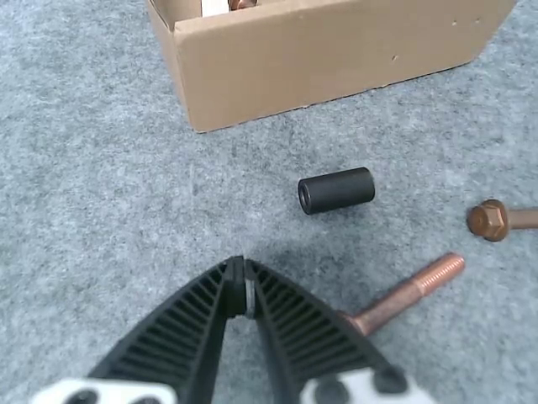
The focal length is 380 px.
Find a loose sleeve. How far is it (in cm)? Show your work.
Location: (337, 191)
Opposite edges: (299, 198), (374, 183)
Apparent size = √((374 - 299)² + (198 - 183)²) = 76 px
Actual size ≈ 3.7 cm
Depth = focal length · actual size / apparent size = 380 · 3.7 / 76 = 18.5 cm
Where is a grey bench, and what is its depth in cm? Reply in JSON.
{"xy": [101, 168], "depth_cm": 19.9}
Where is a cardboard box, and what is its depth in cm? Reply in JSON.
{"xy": [337, 50], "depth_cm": 19.1}
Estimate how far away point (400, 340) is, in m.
0.168
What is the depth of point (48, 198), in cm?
19.0
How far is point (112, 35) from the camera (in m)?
0.243
